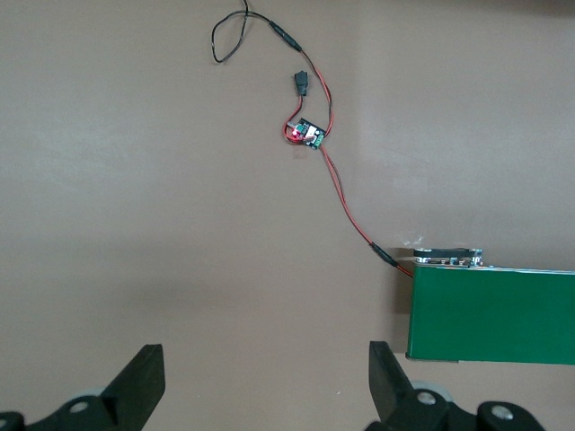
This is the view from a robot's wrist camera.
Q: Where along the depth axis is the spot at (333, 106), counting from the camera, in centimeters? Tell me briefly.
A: Seen from the camera, the spot at (333, 106) lies at a depth of 58.5 centimeters.
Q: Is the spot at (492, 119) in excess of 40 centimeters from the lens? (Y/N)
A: Y
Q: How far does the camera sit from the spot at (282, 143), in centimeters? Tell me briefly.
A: The spot at (282, 143) has a depth from the camera of 58.9 centimeters.
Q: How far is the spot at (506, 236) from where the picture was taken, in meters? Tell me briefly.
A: Relative to the camera, the spot at (506, 236) sits at a depth of 0.607 meters.
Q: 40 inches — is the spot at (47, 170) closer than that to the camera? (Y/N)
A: Y
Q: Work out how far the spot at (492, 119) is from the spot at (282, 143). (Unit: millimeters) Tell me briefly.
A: Taking depth into account, the spot at (492, 119) and the spot at (282, 143) are 362 millimeters apart.
